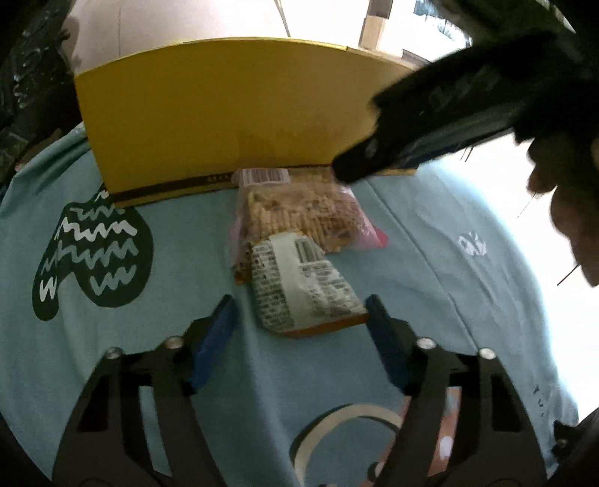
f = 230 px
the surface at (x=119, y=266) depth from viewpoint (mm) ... 123
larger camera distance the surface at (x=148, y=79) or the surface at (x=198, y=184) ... surface at (x=198, y=184)
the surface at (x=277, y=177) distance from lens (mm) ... 154
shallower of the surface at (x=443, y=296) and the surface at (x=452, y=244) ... surface at (x=443, y=296)
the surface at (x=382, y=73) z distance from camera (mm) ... 136
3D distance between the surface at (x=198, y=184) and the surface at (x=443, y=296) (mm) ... 209
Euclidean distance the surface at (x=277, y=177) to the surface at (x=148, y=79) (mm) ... 112
